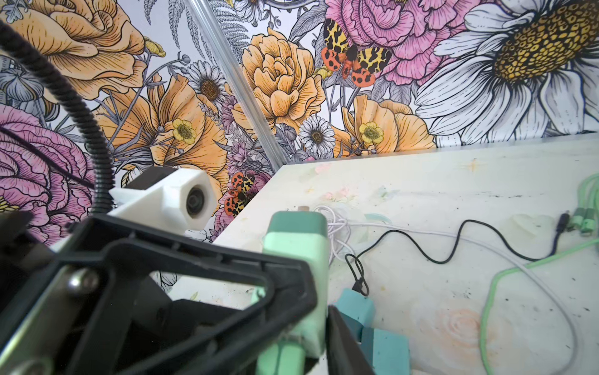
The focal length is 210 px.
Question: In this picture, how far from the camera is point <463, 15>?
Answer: The depth is 0.330m.

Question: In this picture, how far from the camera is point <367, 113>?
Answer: The depth is 0.513m.

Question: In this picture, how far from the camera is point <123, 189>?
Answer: The depth is 0.127m.

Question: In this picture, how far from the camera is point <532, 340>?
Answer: The depth is 0.188m.

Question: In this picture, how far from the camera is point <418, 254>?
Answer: The depth is 0.292m.

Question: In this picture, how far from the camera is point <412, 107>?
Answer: The depth is 0.450m.

